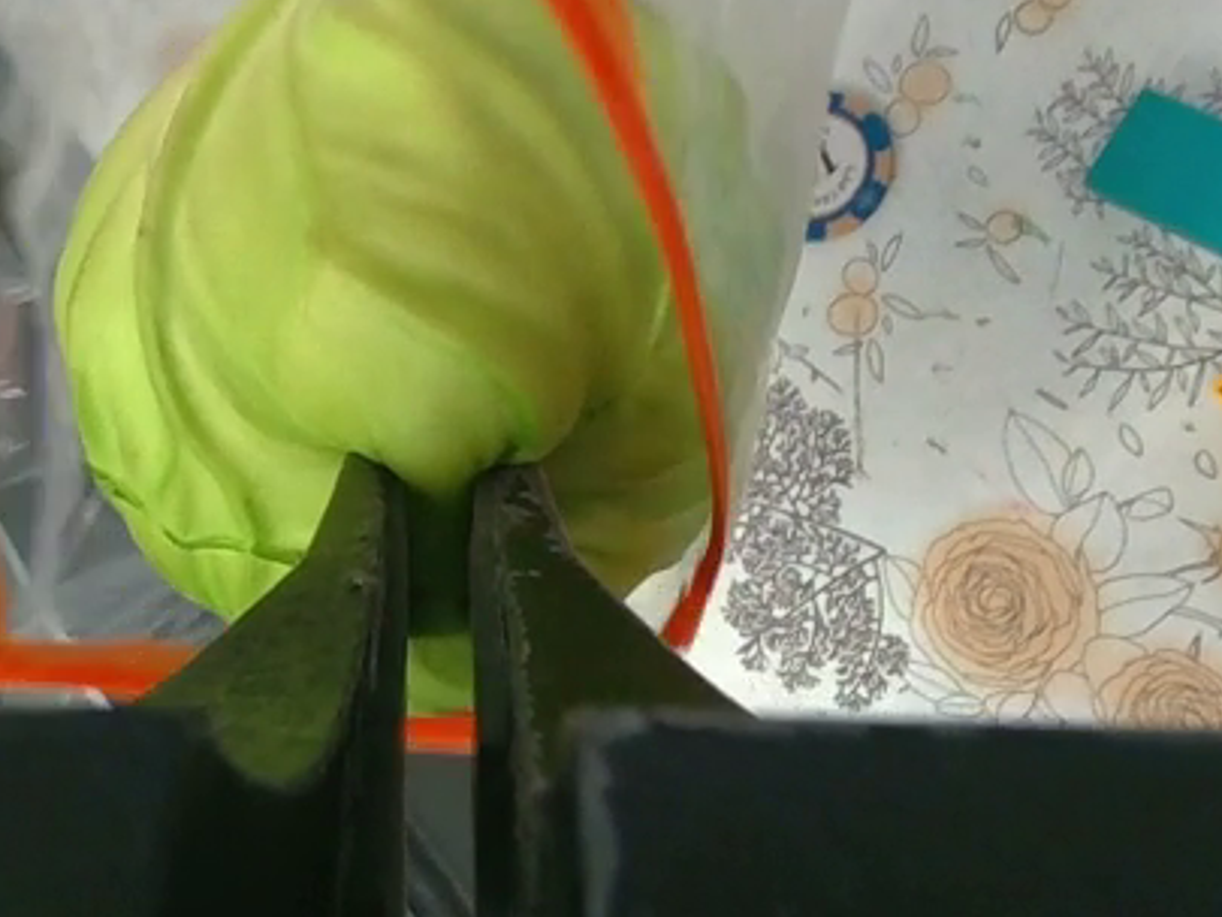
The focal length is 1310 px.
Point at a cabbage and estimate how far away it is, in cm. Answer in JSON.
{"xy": [363, 282], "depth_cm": 12.9}
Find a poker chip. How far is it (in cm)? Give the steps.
Pixel: (852, 167)
Endpoints: (846, 232), (866, 98)
Span in pixels = sqrt((866 - 846)^2 + (232 - 98)^2) = 135 px
True span: about 3.5 cm
Depth = focal length * true span / span in pixels = 1310 * 3.5 / 135 = 34.0 cm
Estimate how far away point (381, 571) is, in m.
0.102
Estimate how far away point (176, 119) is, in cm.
14.4
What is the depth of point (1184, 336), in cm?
28.5
